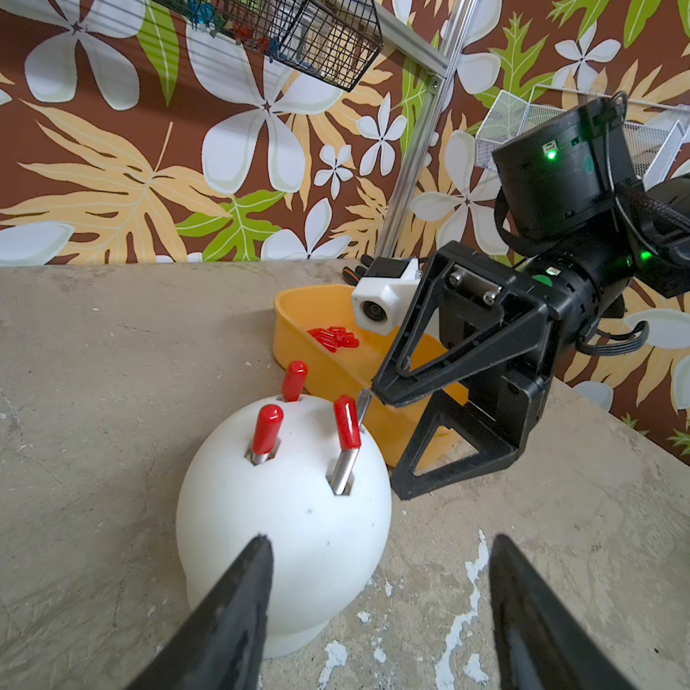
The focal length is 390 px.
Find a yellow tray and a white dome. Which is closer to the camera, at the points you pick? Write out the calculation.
Yellow tray: at (282, 311), depth ~ 40.0 cm
White dome: at (286, 537), depth ~ 17.2 cm
Compare the depths: 17.2 < 40.0
Closer: white dome
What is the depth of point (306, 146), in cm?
66.2
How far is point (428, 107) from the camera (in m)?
0.825
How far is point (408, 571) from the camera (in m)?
0.286
